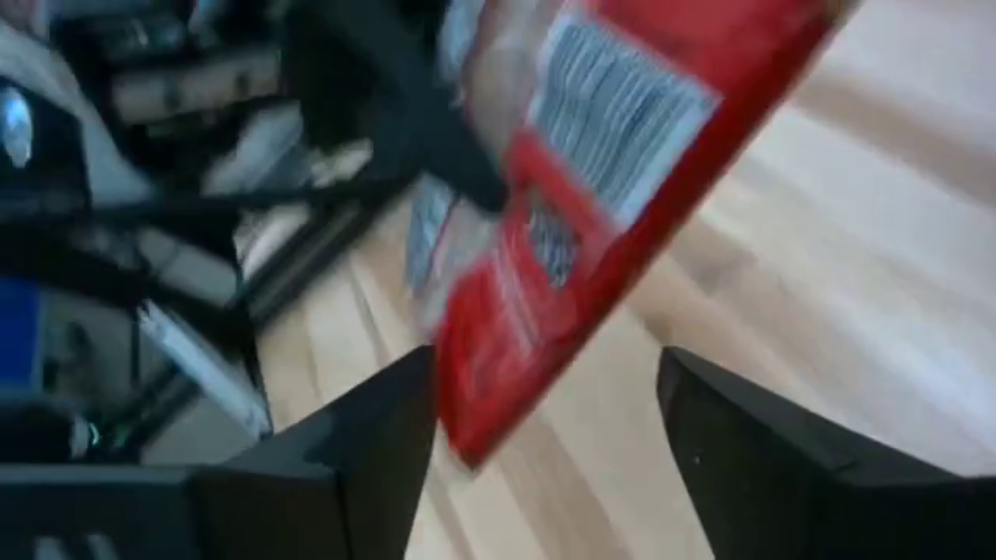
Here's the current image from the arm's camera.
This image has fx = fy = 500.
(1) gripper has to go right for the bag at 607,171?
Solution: Yes
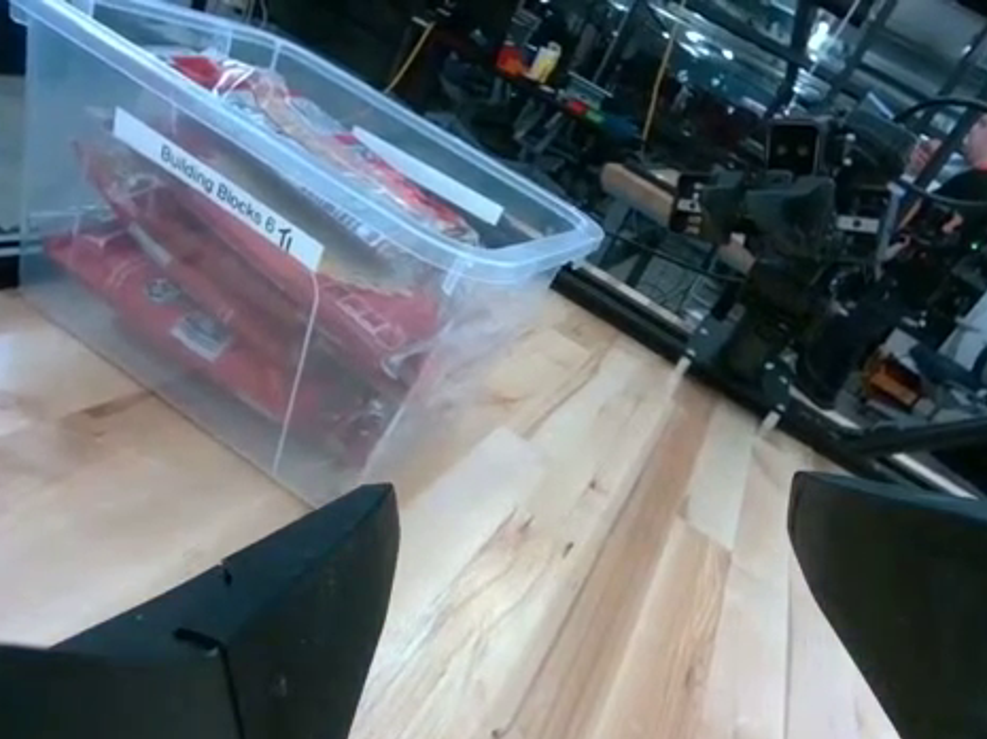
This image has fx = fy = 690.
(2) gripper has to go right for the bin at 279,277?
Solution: No
